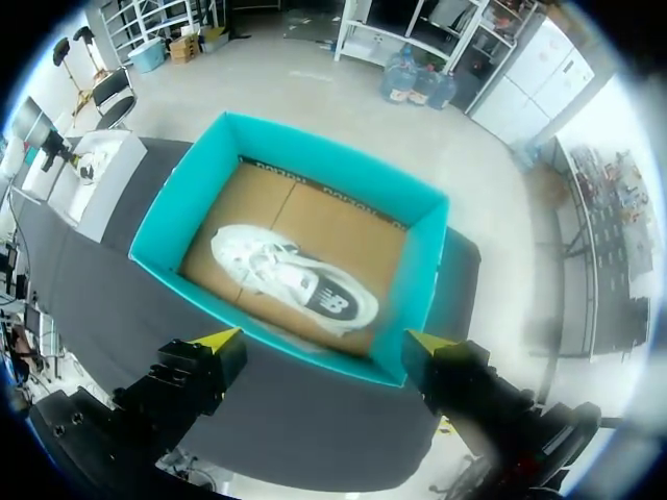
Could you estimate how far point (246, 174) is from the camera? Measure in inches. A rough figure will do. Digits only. 17
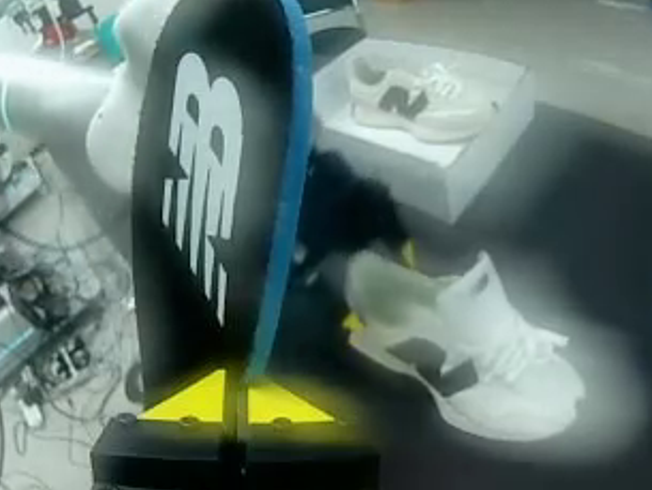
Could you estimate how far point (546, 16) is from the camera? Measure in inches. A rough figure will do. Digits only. 95
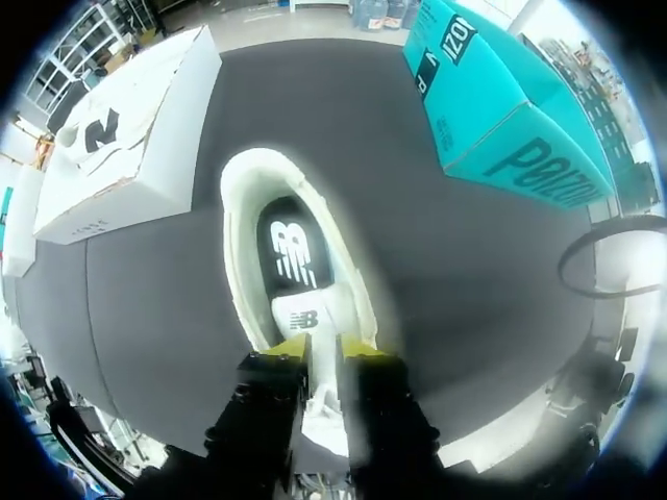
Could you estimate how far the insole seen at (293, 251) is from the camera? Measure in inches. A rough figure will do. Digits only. 7
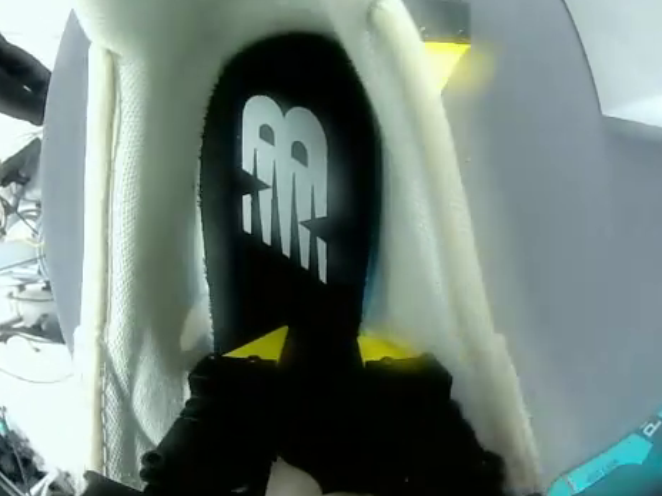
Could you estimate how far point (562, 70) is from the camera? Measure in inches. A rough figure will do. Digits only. 4
